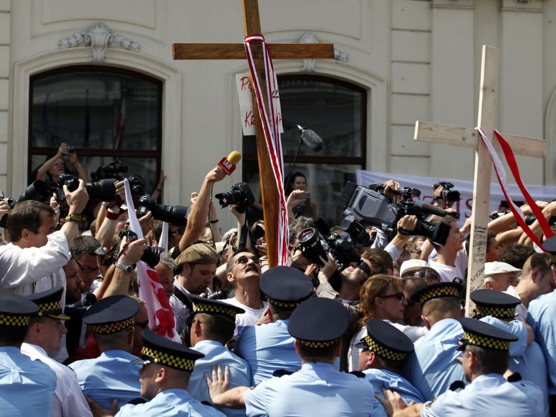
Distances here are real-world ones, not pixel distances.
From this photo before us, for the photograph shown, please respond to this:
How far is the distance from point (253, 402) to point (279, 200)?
12.7 ft

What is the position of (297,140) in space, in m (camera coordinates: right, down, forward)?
(0.26, -0.90, 25.14)

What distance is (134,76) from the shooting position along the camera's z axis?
949 inches

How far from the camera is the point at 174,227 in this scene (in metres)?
16.1

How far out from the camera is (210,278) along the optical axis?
1260cm

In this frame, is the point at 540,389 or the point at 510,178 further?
the point at 510,178

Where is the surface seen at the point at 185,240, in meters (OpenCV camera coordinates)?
(-0.71, 0.24, 14.33)

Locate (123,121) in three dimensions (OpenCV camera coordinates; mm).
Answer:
(-1992, -1114, 24196)

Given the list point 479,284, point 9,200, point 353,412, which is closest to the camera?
point 353,412

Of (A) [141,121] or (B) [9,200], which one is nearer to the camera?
(B) [9,200]

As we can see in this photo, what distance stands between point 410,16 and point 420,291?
14613 mm

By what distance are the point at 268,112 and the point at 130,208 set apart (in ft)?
3.90

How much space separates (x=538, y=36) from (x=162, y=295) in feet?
47.6

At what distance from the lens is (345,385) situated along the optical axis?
8.72 metres

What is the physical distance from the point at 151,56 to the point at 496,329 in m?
14.8

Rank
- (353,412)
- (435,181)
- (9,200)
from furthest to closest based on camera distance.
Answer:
(435,181) > (9,200) > (353,412)

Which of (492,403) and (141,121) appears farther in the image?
(141,121)

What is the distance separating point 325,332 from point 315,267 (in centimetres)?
403

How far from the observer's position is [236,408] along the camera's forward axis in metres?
9.34

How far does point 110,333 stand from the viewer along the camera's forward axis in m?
9.36

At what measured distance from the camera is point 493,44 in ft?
82.7

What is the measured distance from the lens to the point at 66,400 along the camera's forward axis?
8.69 m

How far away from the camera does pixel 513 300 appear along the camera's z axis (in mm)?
10044
